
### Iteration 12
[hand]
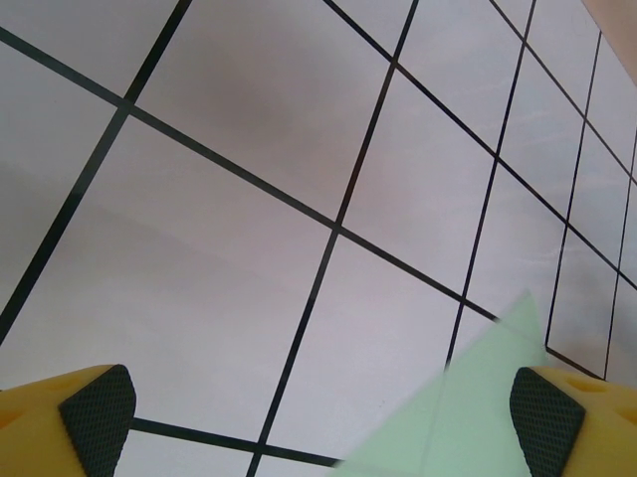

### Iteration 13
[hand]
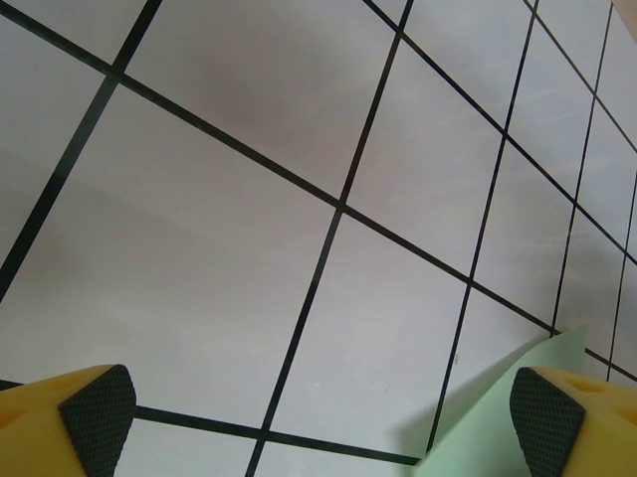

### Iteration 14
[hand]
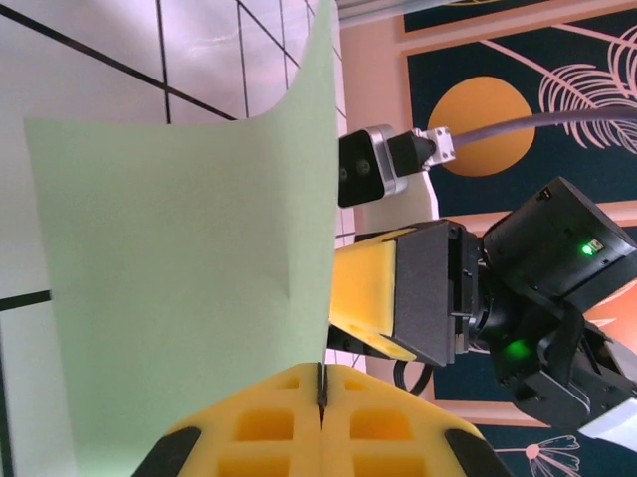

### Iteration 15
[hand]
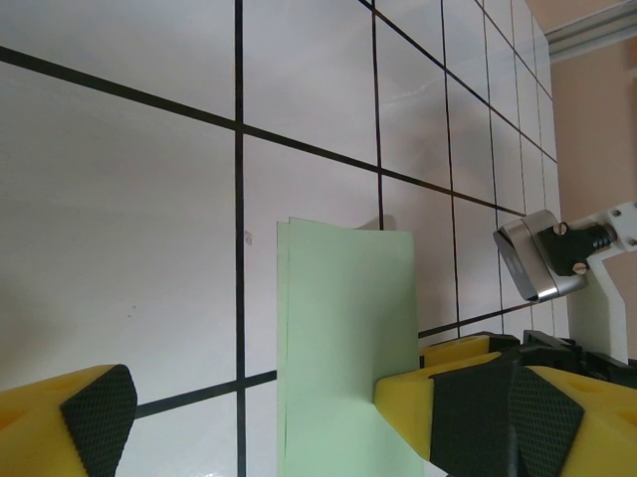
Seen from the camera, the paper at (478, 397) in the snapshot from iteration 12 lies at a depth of 9.3 in.
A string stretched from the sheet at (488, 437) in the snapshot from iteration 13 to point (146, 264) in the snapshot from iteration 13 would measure 8.5 in.
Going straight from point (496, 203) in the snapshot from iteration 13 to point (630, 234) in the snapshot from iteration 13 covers 8.2 in.
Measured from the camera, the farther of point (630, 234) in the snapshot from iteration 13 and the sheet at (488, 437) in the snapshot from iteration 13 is point (630, 234) in the snapshot from iteration 13.
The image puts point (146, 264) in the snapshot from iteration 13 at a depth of 5.2 in.
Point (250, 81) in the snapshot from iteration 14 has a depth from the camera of 12.7 in.
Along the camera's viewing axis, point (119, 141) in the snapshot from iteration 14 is 7.1 in out.
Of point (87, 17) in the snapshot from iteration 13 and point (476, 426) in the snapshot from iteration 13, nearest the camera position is point (87, 17) in the snapshot from iteration 13.
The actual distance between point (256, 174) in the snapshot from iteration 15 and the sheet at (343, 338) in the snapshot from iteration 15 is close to 3.6 in.
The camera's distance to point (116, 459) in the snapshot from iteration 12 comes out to 3.5 in.
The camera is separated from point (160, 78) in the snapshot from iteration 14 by 8.3 in.
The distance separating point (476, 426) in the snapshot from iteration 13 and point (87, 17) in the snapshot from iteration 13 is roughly 10.4 in.
